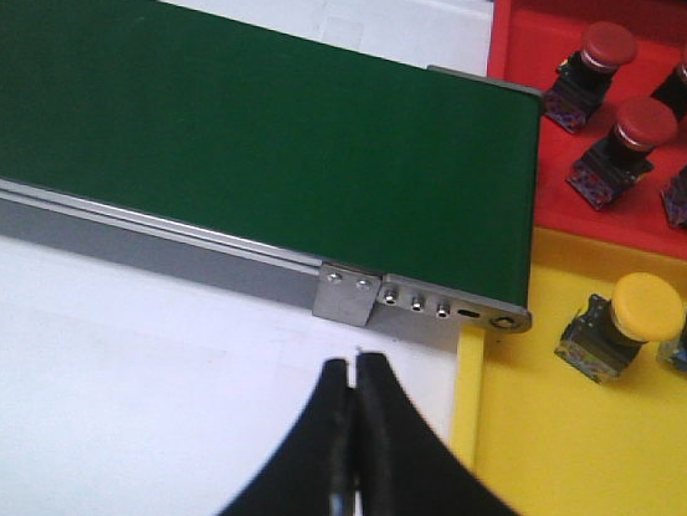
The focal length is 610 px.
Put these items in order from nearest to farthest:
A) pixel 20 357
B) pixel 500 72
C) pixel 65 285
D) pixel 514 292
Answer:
pixel 514 292
pixel 20 357
pixel 65 285
pixel 500 72

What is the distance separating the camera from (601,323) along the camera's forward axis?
0.343 m

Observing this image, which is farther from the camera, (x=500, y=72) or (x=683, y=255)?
(x=500, y=72)

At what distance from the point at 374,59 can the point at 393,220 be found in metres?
0.118

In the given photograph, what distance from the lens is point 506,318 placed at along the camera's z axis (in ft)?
1.059

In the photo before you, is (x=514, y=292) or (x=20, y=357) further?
(x=20, y=357)

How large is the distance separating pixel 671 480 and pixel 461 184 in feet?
0.674

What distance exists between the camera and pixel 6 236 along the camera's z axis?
0.381 meters

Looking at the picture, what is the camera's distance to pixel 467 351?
0.347 meters

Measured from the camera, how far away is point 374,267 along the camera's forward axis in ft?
1.051

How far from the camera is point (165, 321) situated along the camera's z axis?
0.367 meters

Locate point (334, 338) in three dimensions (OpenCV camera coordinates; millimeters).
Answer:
(-5, 49, 375)

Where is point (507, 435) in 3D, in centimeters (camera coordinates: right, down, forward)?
(9.4, 10.2, 35.6)

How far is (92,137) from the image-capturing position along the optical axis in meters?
0.337

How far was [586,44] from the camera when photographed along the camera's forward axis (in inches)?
16.14

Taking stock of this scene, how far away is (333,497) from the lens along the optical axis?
0.233 feet

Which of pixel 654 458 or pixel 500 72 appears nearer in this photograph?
pixel 654 458

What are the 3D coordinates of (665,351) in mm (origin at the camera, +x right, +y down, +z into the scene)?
(198, 57, 381)

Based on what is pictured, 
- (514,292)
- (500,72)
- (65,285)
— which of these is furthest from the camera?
(500,72)

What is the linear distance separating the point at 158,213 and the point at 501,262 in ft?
0.603

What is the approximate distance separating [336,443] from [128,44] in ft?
1.146

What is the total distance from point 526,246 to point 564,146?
161 millimetres

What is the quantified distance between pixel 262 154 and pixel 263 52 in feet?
0.253
